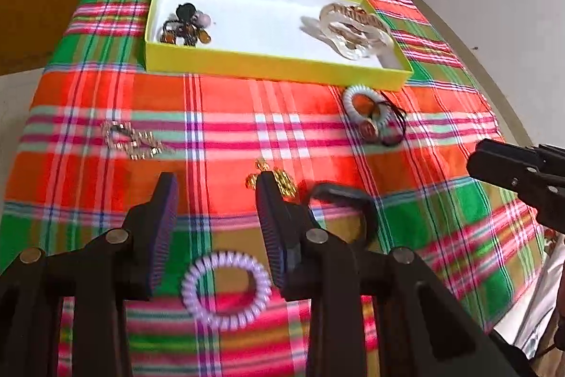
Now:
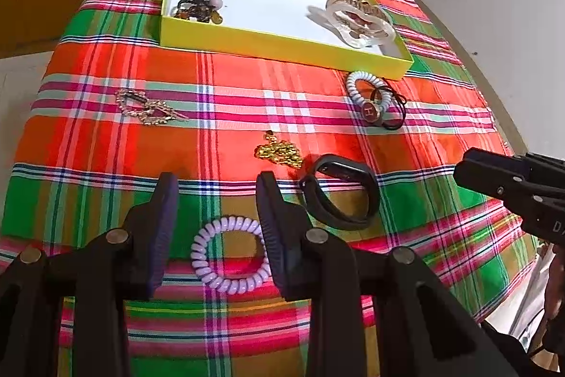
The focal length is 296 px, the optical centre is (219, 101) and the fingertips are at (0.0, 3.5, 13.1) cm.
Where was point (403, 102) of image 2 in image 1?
[403, 115]
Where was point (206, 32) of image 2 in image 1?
[193, 55]
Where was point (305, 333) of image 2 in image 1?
[300, 362]
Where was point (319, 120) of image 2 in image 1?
[314, 142]
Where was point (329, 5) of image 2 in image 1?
[323, 16]
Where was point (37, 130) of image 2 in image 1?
[24, 167]
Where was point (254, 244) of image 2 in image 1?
[247, 279]
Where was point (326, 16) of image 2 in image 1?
[321, 27]
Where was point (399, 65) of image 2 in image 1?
[398, 76]
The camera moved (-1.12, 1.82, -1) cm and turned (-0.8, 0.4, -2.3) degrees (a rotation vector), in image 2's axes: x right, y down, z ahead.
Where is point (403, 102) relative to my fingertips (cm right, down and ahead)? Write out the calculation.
Same point in image 1: (403, 115)
Lens distortion: too large to triangulate
Depth ≈ 27.5 cm
Right of the camera ≈ 19.9 cm
Down from the camera ≈ 0.1 cm
From the fingertips = (right, down, depth) - fingertips = (19.9, 0.1, 27.5) - (0.0, 3.5, 13.1) = (19.9, -3.4, 14.4) cm
Between the fingers? no
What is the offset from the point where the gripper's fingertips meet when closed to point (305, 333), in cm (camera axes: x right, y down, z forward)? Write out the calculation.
Same point in image 1: (300, 362)
Lens distortion: too large to triangulate
Depth ≈ 13.7 cm
Right of the camera ≈ 5.4 cm
Down from the camera ≈ 14.5 cm
From the fingertips = (right, down, depth) - fingertips = (5.4, 14.5, 13.7) - (0.0, 3.5, 13.1) = (5.4, 11.0, 0.6) cm
Between the fingers? no
